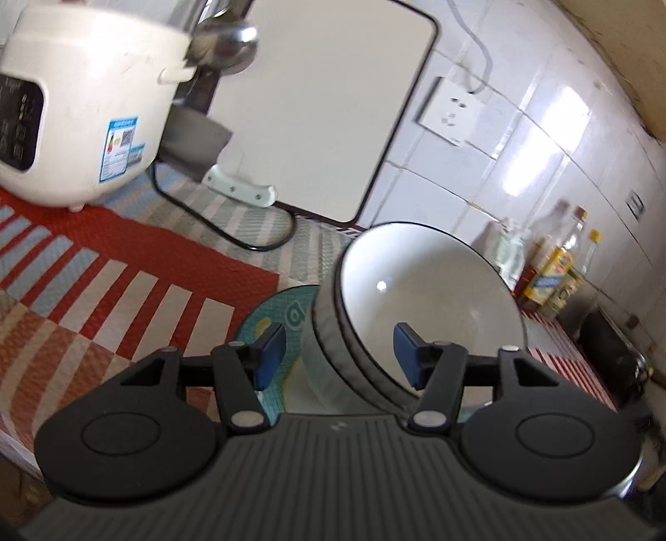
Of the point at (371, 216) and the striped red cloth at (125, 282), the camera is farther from the point at (371, 216).
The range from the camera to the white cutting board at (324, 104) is 40 centimetres.
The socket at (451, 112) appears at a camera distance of 44 centimetres.
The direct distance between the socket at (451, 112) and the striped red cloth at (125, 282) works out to 50 centimetres.
